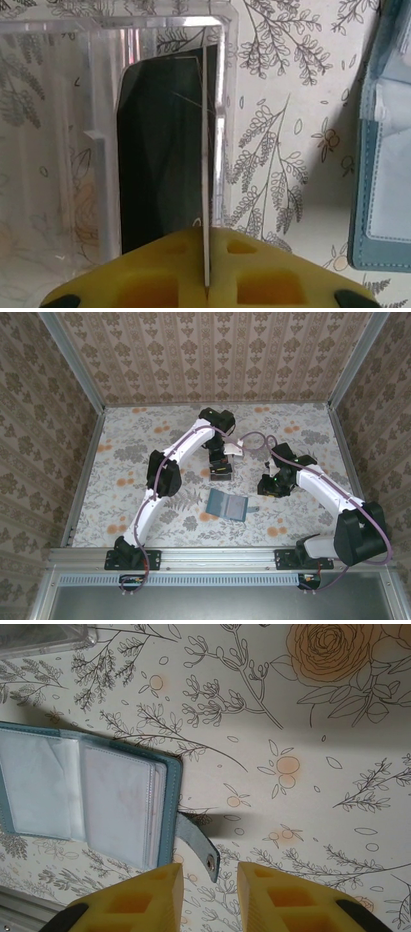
Distance from the claw tips to the dark card located at (161,160) is estimated at 0.05 meters.
